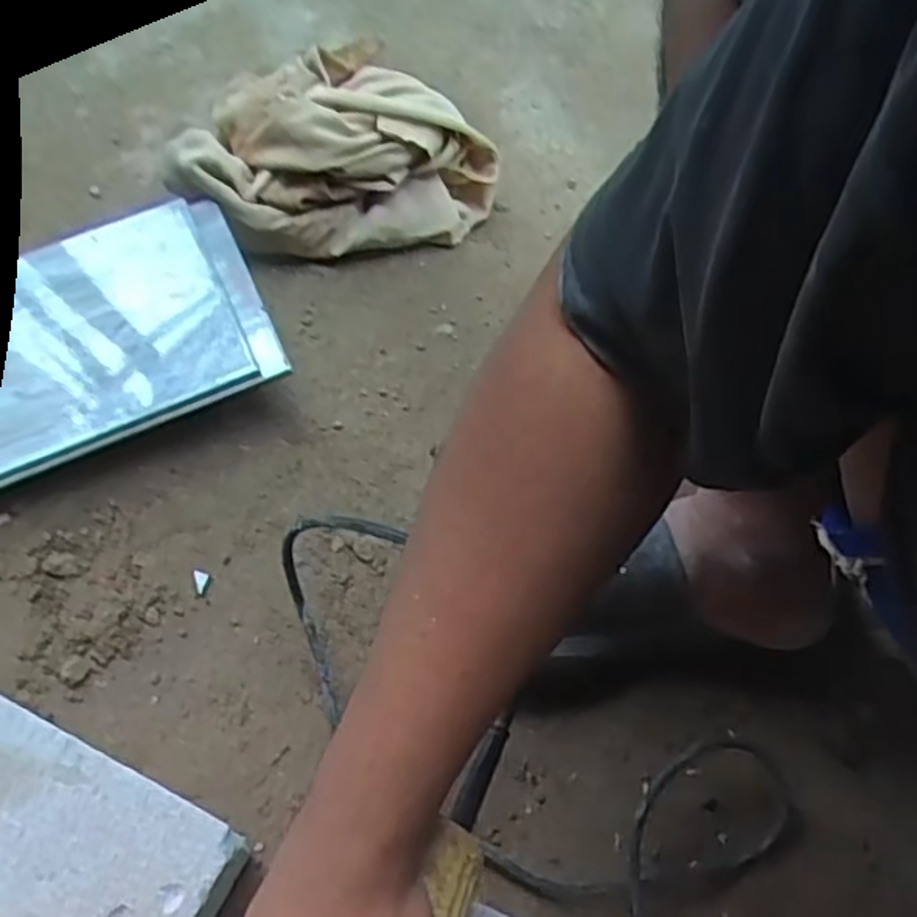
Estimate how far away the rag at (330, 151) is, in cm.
73.6
